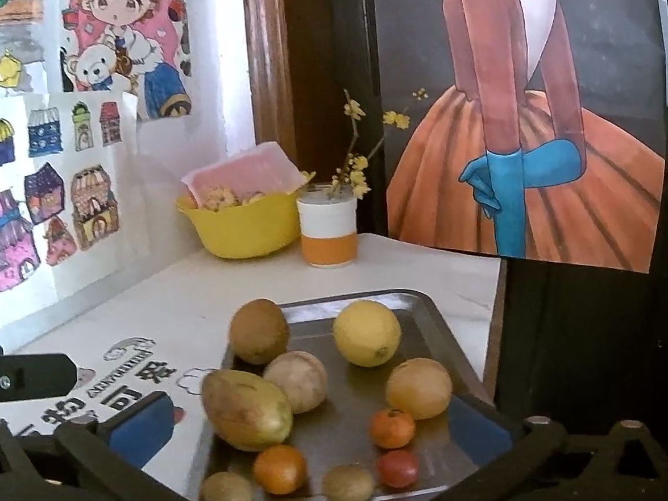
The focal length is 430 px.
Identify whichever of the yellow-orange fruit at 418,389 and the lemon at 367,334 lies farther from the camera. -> The lemon.
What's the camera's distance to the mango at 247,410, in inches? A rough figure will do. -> Approximately 10 inches.
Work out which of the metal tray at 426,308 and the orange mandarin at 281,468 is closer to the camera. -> The orange mandarin.
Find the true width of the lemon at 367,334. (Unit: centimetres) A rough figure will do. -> Approximately 6 centimetres.
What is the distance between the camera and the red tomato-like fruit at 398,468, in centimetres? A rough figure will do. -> Approximately 23 centimetres.
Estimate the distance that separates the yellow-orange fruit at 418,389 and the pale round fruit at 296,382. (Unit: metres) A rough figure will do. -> Approximately 0.09 metres.
